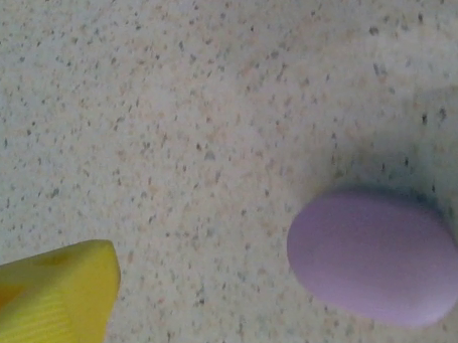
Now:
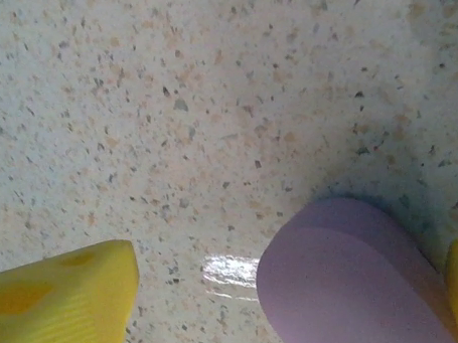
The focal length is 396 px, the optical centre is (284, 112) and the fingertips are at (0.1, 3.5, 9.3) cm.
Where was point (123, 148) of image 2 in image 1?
[162, 194]
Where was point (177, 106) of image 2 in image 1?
[207, 156]
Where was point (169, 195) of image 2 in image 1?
[198, 227]
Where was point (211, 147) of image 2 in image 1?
[233, 184]
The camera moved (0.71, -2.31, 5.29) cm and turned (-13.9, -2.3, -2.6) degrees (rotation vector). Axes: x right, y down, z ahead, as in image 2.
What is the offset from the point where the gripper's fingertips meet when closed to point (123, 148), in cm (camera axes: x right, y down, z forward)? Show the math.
Same point in image 1: (162, 194)
Lens distortion: small
Corrected for the turn = (162, 194) rotated by (13.9, 2.3, 2.6) degrees = (180, 91)
Parallax in x = 180 - 123 = 57 px
Pixels from centre = 180 - 284 = -104 px
Depth = (focal length * move right - pixels from centre * move ahead) / parallax = (396 * 0.71 - (-104) * 5.29) / 57 = (281.16 - (-550.16)) / 57 = 831.32 / 57 = 14.6 cm
Right of the camera = (x - centre x) * depth / focal length = (123 - 284) * 14.6 / 396 = -5.9 cm
Down from the camera = (y - centre y) * depth / focal length = (148 - 112) * 14.6 / 396 = 1.3 cm
From the fingertips = (right, down, depth) - fingertips = (-5.9, 1.3, 14.6) - (0.1, 3.5, 9.3) = (-6.0, -2.2, 5.3) cm
Between the fingers? no
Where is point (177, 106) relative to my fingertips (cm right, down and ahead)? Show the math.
Same point in image 1: (207, 156)
Lens distortion: small
Corrected for the turn = (207, 156) rotated by (13.9, 2.3, 2.6) degrees = (223, 56)
Parallax in y = 56 - 106 = -50 px
Pixels from centre = 56 - 112 = -56 px
Depth = (focal length * move down - pixels from centre * move ahead) / parallax = (396 * (-2.31) - (-56) * 5.29) / (-50) = (-914.76 - (-296.24)) / (-50) = -618.52 / (-50) = 12.4 cm
Right of the camera = (x - centre x) * depth / focal length = (177 - 284) * 12.4 / 396 = -3.4 cm
Down from the camera = (y - centre y) * depth / focal length = (106 - 112) * 12.4 / 396 = -0.2 cm
From the fingertips = (right, down, depth) - fingertips = (-3.4, -0.2, 12.4) - (0.1, 3.5, 9.3) = (-3.5, -3.7, 3.1) cm
Between the fingers? no
